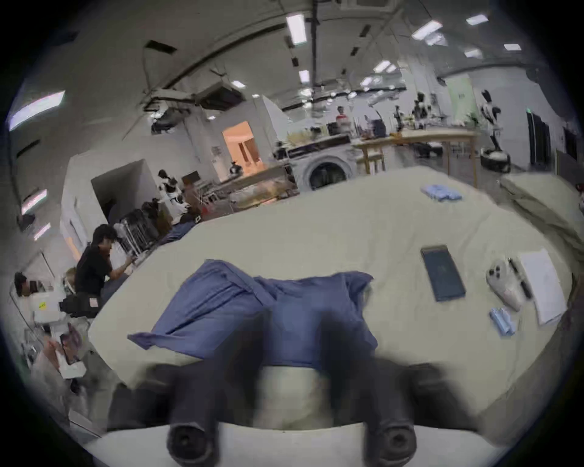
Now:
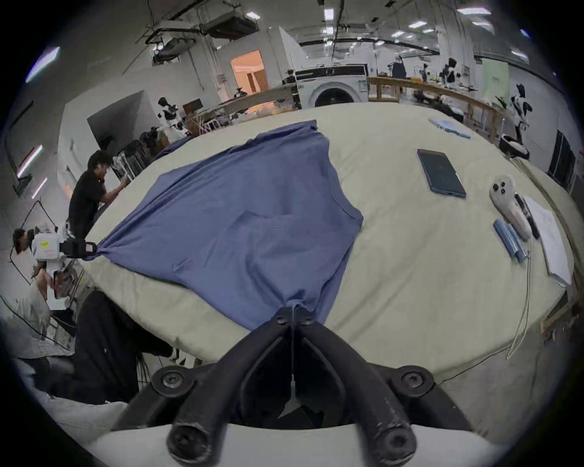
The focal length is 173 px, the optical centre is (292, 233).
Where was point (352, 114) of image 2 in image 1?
[351, 202]
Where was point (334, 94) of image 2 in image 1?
[325, 166]
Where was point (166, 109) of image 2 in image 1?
[166, 182]
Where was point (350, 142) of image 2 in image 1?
[359, 250]
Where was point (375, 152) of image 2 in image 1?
[384, 263]
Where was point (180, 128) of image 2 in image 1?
[180, 201]
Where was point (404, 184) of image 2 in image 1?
[413, 300]
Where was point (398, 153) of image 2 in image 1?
[404, 259]
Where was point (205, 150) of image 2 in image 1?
[215, 249]
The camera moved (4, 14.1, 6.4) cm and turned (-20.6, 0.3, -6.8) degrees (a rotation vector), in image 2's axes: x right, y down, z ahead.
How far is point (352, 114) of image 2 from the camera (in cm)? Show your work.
Same point in image 1: (351, 202)
Lens distortion: too large to triangulate
Depth by eye ≈ 58.9 cm
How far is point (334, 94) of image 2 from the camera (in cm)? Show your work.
Same point in image 1: (325, 166)
Lens distortion: too large to triangulate
Depth by eye ≈ 113.1 cm
